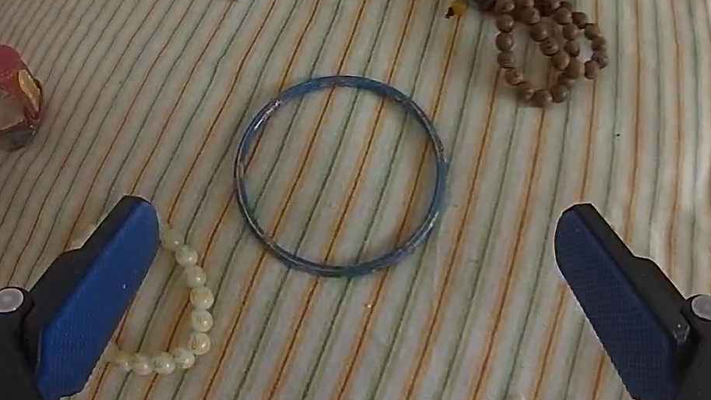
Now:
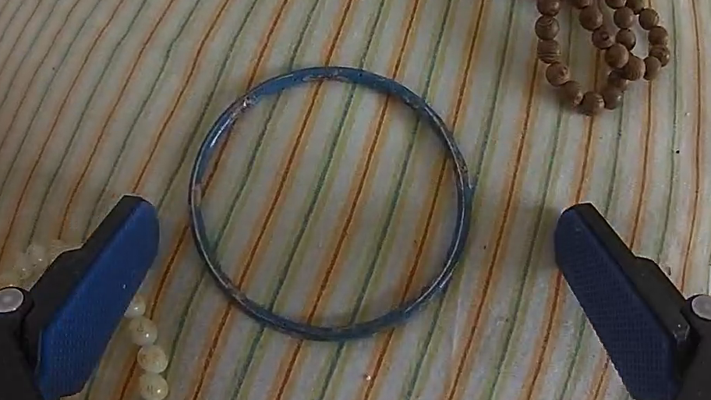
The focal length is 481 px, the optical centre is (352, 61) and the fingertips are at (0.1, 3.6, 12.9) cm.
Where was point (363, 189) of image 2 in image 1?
[365, 164]
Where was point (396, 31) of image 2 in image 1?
[390, 48]
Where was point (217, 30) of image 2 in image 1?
[254, 52]
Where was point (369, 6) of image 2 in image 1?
[370, 31]
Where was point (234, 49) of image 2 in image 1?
[267, 65]
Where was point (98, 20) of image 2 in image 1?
[156, 44]
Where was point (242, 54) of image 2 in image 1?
[273, 69]
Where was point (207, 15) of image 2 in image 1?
[245, 40]
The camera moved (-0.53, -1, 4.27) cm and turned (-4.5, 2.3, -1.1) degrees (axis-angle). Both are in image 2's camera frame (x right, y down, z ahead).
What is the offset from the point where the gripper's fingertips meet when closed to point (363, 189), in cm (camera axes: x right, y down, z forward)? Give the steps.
Match in image 1: (365, 164)
Lens distortion: small
Without the rotation = (365, 164) rotated by (4.5, -2.3, 1.1) degrees = (344, 125)
Parallax in y = 125 - 189 = -64 px
Pixels from centre = 125 - 61 = 64 px
Depth = (focal length × move down - pixels from centre × move ahead) / parallax = (481 × (-1) - 64 × 4.27) / (-64) = (-481 - 273.28) / (-64) = -754.28 / (-64) = 11.8 cm
Right of the camera = (x - centre x) × depth / focal length = (363 - 352) × 11.8 / 481 = 0.3 cm
Down from the camera = (y - centre y) × depth / focal length = (189 - 61) × 11.8 / 481 = 3.1 cm
Offset = (right, down, depth) - fingertips = (0.3, 3.1, 11.8) - (0.1, 3.6, 12.9) = (0.2, -0.5, -1.1) cm
Would the fingertips close on that exact spot? yes
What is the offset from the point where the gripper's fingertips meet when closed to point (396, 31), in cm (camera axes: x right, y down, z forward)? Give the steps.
Match in image 1: (390, 48)
Lens distortion: small
Without the rotation = (390, 48) rotated by (4.5, -2.3, 1.1) degrees = (371, 11)
Parallax in x = 371 - 396 = -25 px
Pixels from centre = 371 - 352 = 19 px
Depth = (focal length × move right - pixels from centre × move ahead) / parallax = (481 × (-0.53) - 19 × 4.27) / (-25) = (-254.93 - 81.13) / (-25) = -336.06 / (-25) = 13.4 cm
Right of the camera = (x - centre x) × depth / focal length = (396 - 352) × 13.4 / 481 = 1.2 cm
Down from the camera = (y - centre y) × depth / focal length = (31 - 61) × 13.4 / 481 = -0.8 cm
Offset = (right, down, depth) - fingertips = (1.2, -0.8, 13.4) - (0.1, 3.6, 12.9) = (1.1, -4.4, 0.5) cm
Would the fingertips close on that exact spot? no
